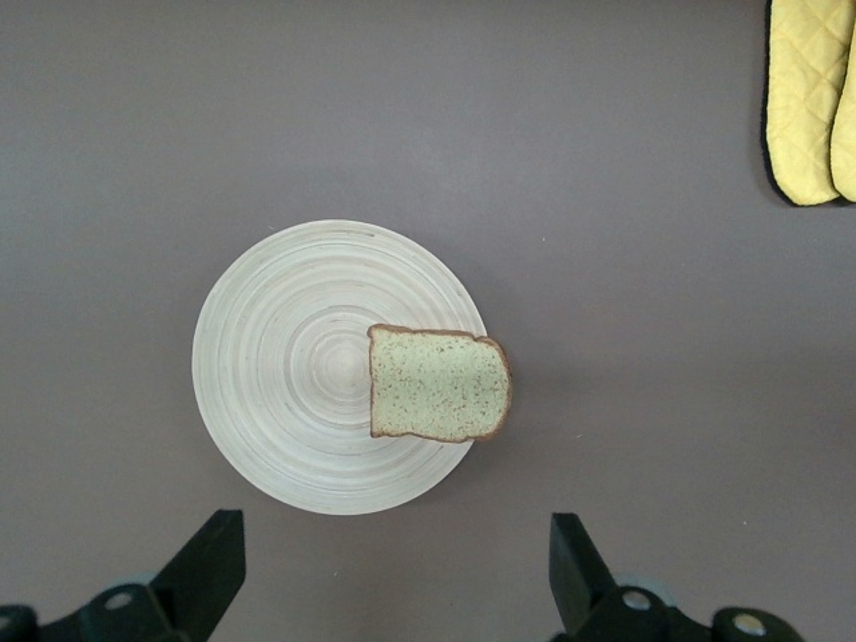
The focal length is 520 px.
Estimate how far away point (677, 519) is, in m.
0.567
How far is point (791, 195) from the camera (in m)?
0.503
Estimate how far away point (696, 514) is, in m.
0.565
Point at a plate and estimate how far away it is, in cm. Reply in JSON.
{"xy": [281, 341], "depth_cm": 53.8}
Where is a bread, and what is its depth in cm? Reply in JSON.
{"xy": [442, 381], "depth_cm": 50.6}
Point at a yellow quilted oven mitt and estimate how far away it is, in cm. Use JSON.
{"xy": [809, 30], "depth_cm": 48.5}
